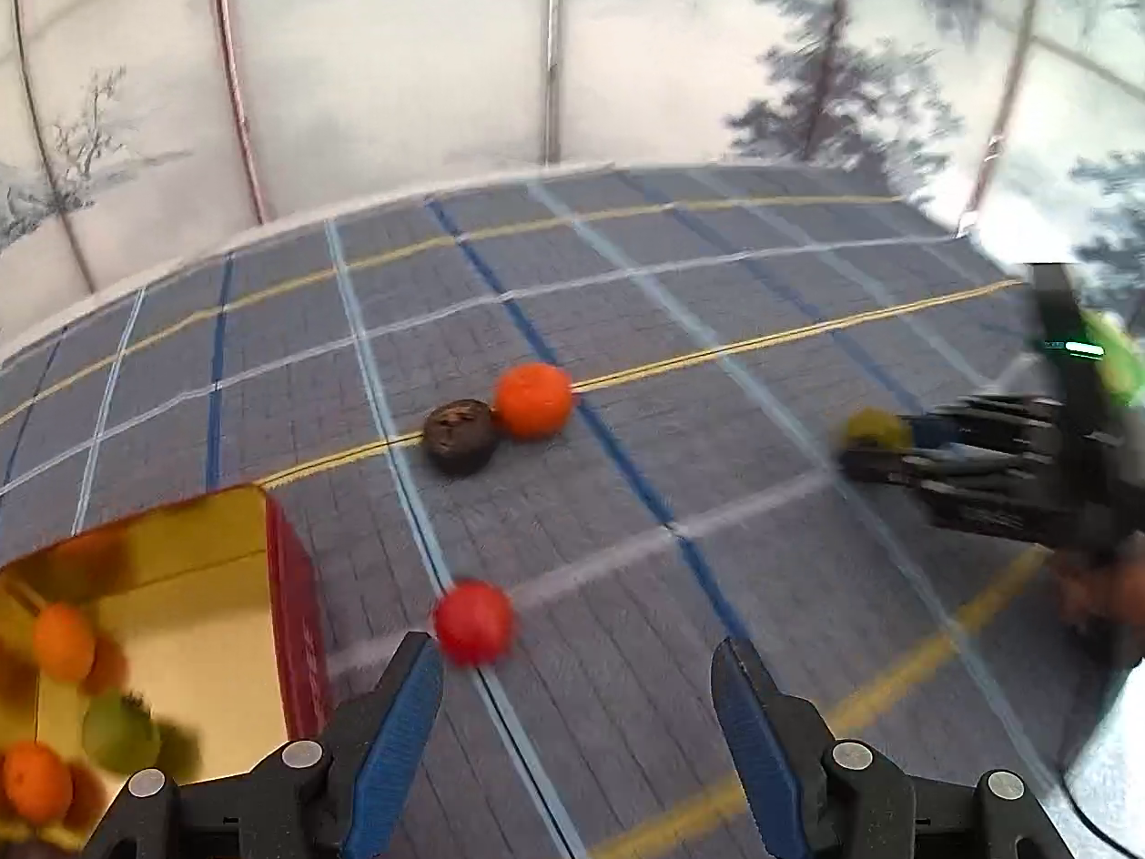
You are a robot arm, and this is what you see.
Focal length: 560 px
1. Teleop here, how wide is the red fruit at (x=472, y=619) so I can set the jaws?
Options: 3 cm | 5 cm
3 cm
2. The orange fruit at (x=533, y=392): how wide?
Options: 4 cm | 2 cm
4 cm
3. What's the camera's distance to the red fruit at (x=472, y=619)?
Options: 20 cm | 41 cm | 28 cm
20 cm
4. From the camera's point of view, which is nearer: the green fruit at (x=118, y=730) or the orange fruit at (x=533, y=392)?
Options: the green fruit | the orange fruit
the green fruit
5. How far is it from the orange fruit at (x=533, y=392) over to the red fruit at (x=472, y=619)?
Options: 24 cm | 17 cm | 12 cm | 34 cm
12 cm
